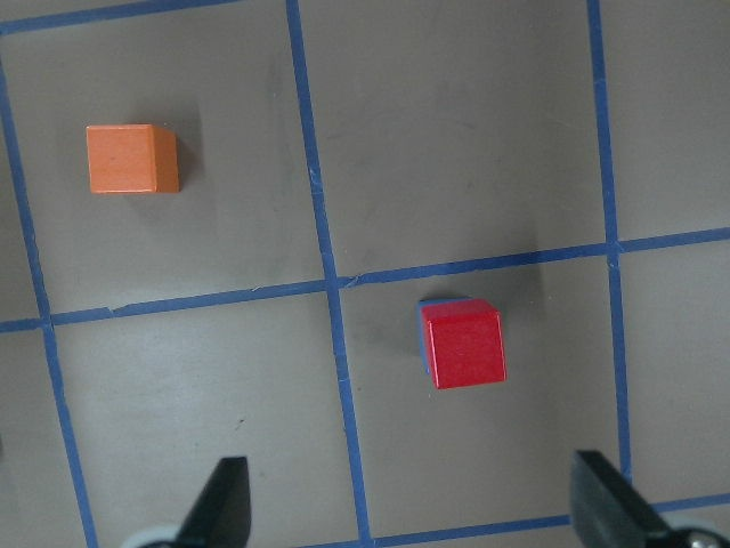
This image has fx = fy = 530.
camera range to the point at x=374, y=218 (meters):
0.438
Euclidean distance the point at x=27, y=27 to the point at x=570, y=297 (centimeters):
49.1
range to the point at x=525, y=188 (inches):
17.1
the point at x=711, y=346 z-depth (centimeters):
45.2
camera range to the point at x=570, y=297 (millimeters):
447
